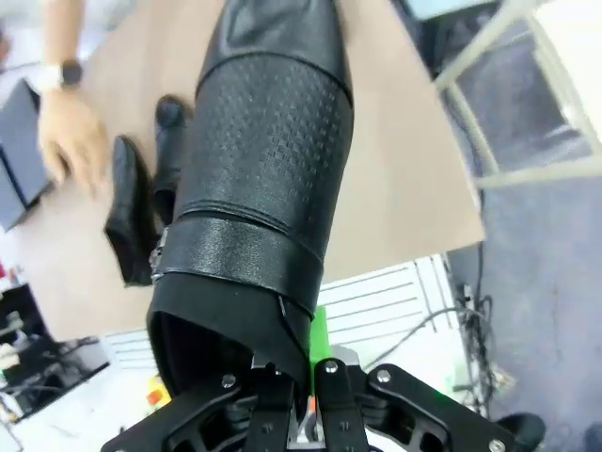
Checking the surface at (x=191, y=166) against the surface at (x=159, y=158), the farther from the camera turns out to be the surface at (x=159, y=158).
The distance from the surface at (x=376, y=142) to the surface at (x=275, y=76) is 34.0 centimetres.
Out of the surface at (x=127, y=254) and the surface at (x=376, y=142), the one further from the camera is the surface at (x=127, y=254).
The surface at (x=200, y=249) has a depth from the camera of 9.8 centimetres.
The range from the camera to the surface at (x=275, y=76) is 11.3 centimetres.
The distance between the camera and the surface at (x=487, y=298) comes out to 125.3 centimetres.
